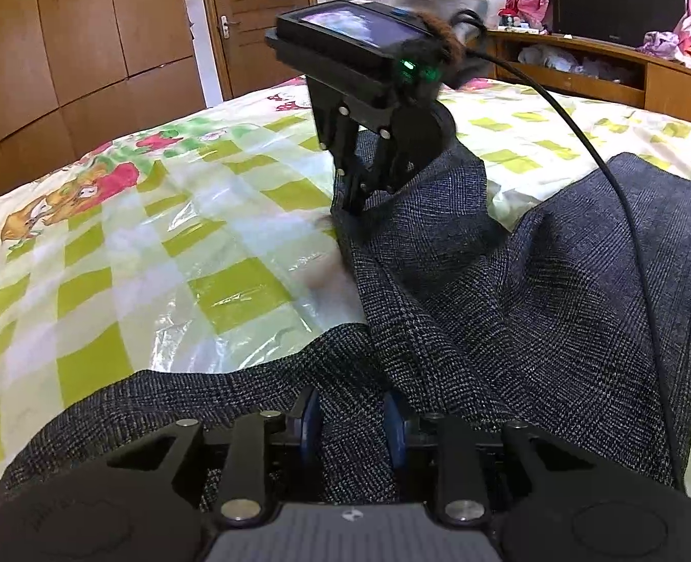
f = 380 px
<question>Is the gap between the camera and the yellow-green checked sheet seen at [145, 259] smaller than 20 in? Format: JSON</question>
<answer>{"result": true}</answer>
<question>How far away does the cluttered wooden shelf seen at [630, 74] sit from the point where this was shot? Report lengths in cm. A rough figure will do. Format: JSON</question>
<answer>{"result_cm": 87}</answer>
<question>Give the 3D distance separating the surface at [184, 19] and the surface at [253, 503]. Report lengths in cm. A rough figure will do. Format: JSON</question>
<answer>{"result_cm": 239}</answer>
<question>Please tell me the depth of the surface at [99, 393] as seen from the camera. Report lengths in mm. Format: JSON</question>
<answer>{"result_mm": 157}</answer>
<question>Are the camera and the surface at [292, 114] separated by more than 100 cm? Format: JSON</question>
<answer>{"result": false}</answer>
